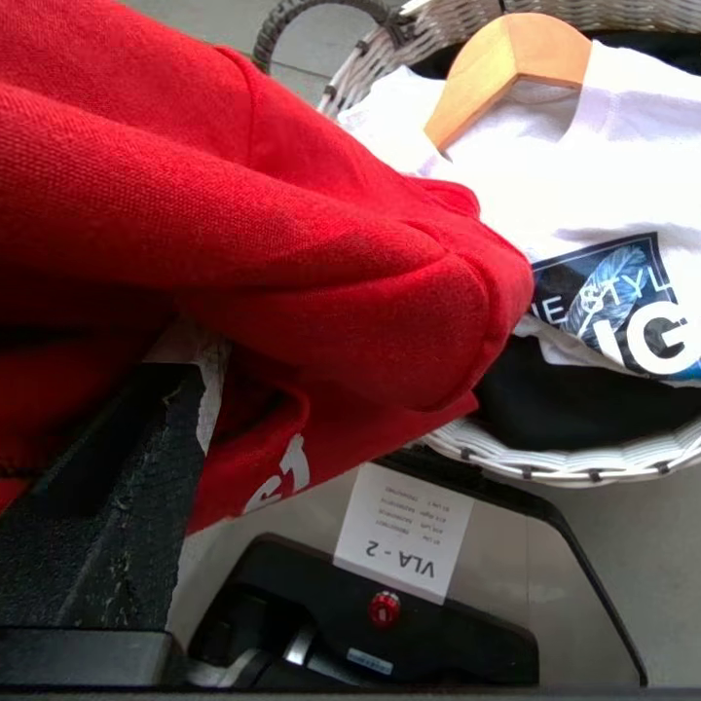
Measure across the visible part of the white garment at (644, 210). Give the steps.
Real size ≈ 20.7 cm
Edges: (641, 374), (647, 57)
Apparent size = √((647 - 641)² + (374 - 57)²) = 317 px
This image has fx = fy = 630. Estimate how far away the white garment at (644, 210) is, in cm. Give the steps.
Depth = focal length × real size / apparent size = 630 × 20.7 / 317 = 41.1 cm
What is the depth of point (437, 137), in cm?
44.0
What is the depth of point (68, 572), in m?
0.07
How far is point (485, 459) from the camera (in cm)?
44.0
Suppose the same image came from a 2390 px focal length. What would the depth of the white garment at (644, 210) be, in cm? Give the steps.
Depth = focal length × real size / apparent size = 2390 × 20.7 / 317 = 156.1 cm
